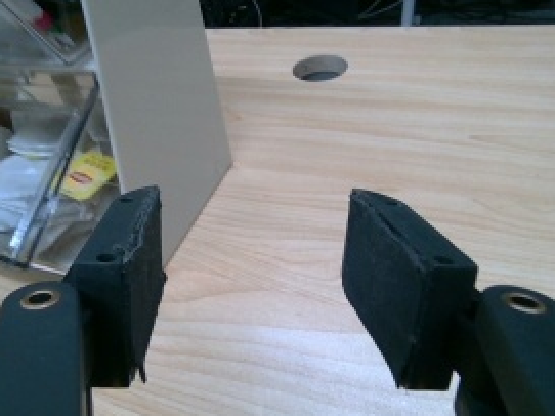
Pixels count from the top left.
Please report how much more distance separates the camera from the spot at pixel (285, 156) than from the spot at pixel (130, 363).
~258 mm

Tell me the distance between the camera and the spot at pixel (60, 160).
~184 mm

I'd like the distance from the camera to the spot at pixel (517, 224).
~267 mm

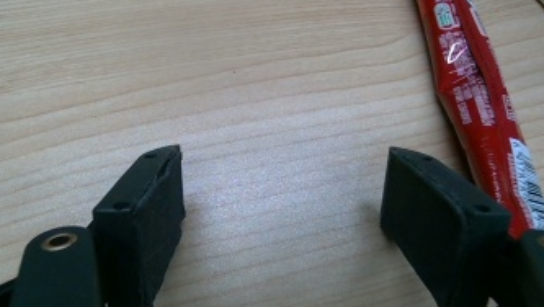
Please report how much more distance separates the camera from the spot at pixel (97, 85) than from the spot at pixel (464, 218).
~67 mm

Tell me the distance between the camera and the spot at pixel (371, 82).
~138 mm

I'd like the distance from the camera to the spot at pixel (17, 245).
~100 mm

